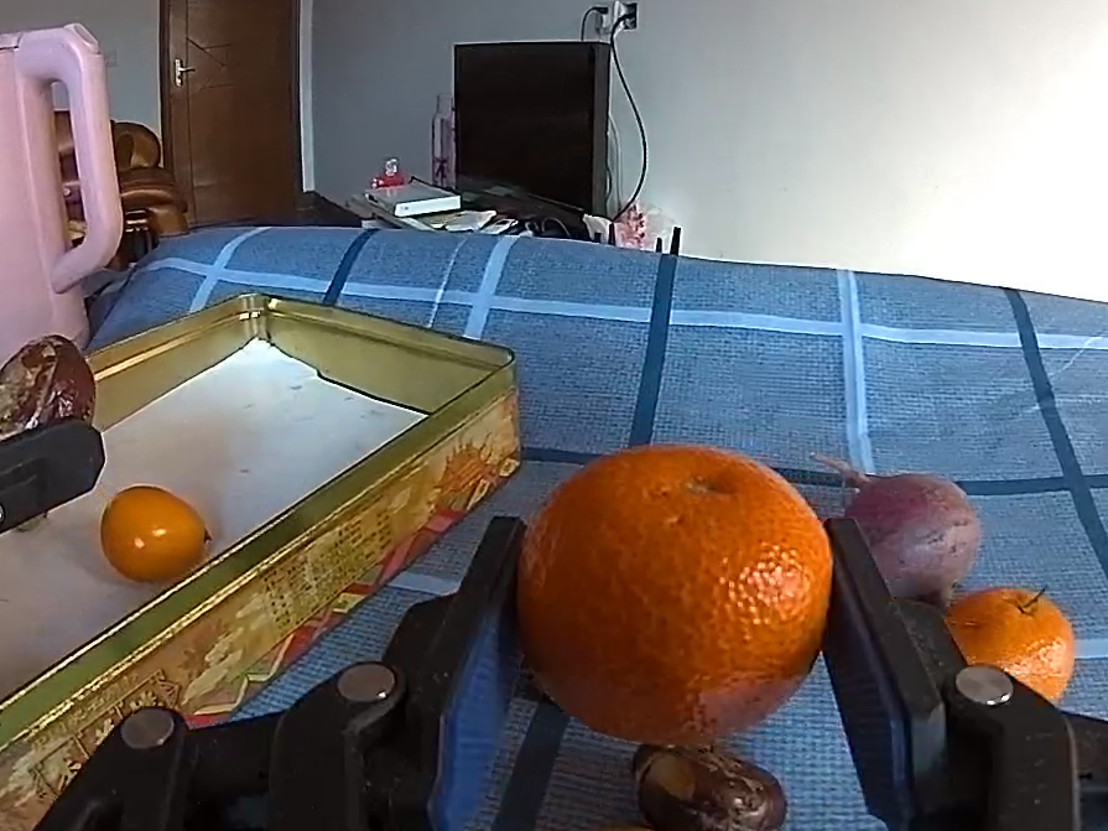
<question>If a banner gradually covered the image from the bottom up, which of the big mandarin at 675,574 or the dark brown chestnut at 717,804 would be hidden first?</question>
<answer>The dark brown chestnut</answer>
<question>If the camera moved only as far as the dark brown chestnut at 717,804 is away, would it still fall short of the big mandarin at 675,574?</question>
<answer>No</answer>
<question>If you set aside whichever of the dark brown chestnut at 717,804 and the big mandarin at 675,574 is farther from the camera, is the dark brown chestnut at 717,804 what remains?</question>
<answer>No</answer>
